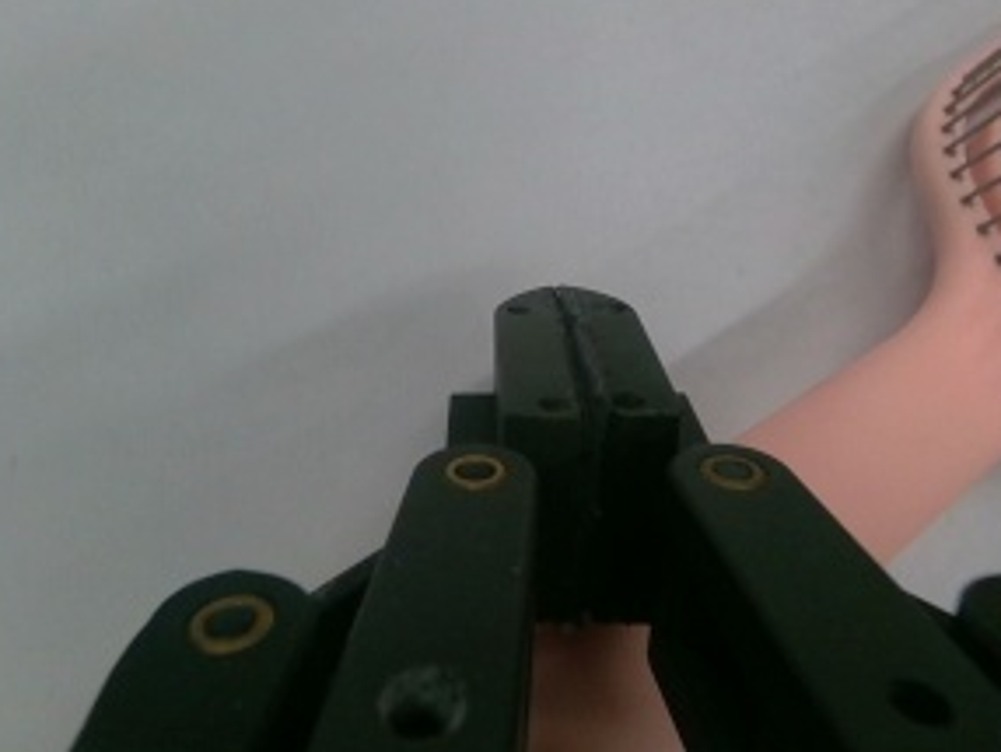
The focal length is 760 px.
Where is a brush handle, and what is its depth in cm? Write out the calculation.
Location: (897, 431)
Opposite edges: (869, 353), (977, 476)
Size in pixels = sqrt((977 - 869)^2 + (476 - 353)^2) = 164 px
True size ≈ 2.7 cm
Distance = focal length * true size / size in pixels = 760 * 2.7 / 164 = 12.5 cm
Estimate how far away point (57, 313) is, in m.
0.15
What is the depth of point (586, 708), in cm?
9.4
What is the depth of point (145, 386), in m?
0.15
